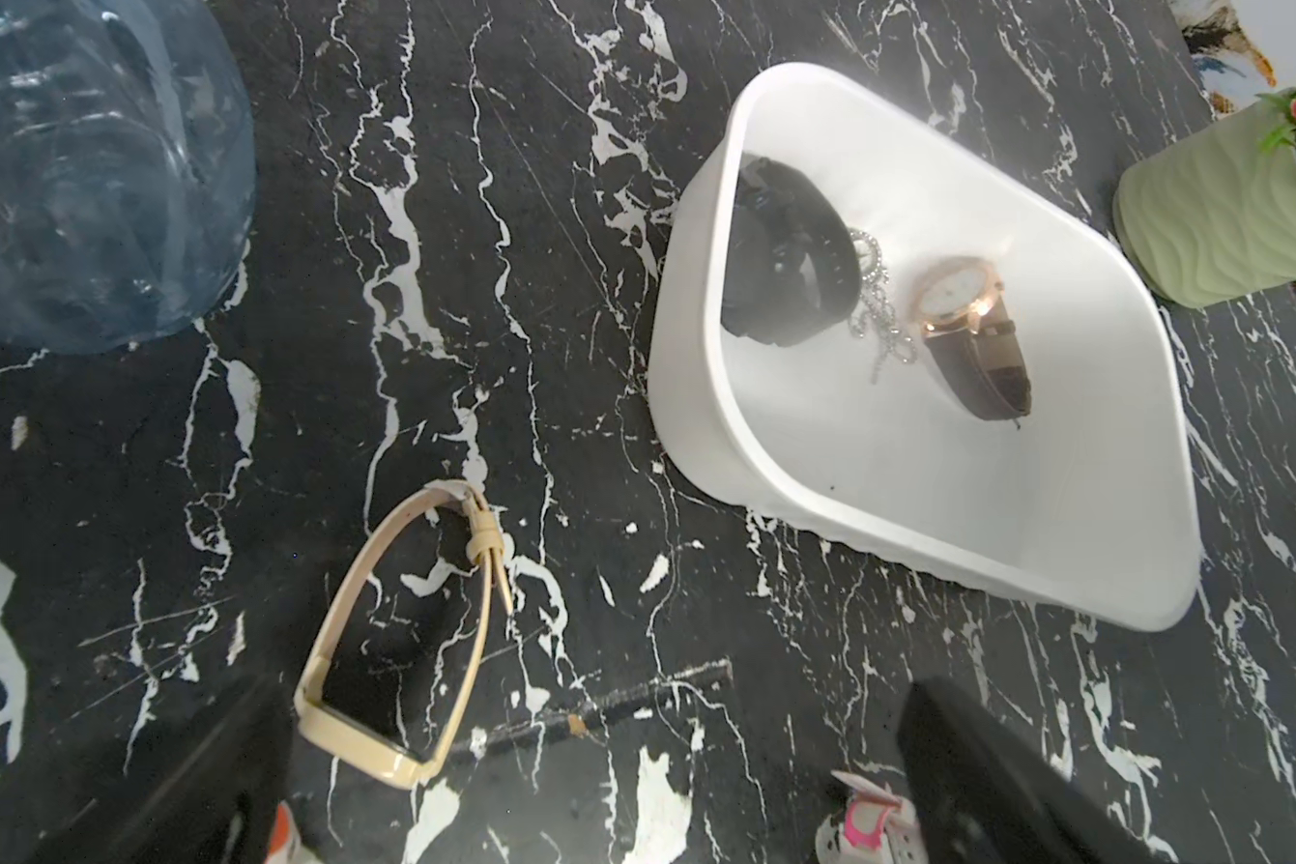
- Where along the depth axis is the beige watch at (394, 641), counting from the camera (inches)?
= 7.7
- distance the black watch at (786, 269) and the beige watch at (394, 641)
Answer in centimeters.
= 17.4
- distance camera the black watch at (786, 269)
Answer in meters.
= 0.236
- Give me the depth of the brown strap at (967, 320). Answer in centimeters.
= 29.8
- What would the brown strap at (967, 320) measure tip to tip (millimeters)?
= 75
